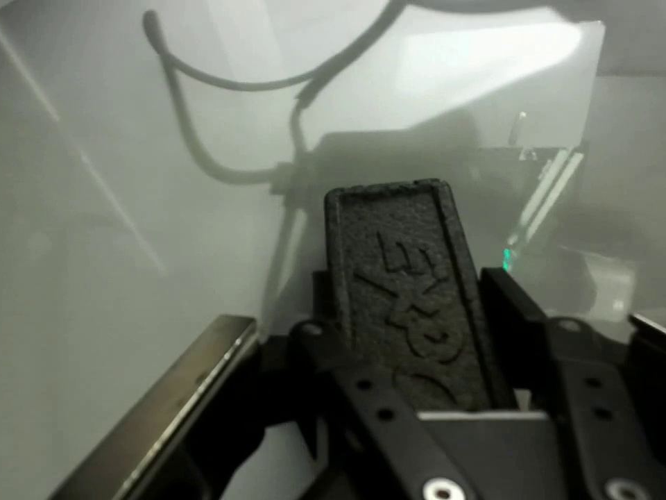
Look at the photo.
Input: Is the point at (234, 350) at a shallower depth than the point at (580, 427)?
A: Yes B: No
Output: B
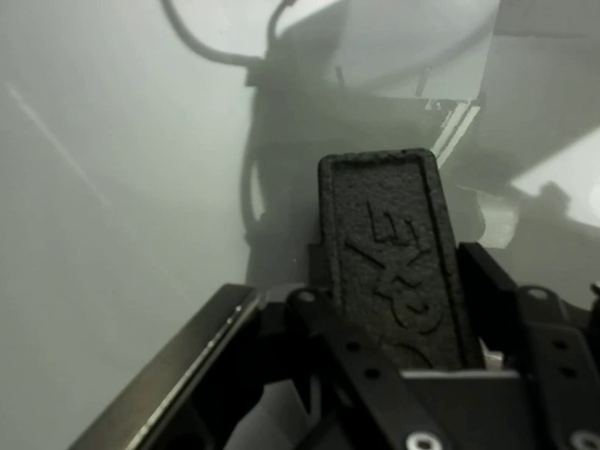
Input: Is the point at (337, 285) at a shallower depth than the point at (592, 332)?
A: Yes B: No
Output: B
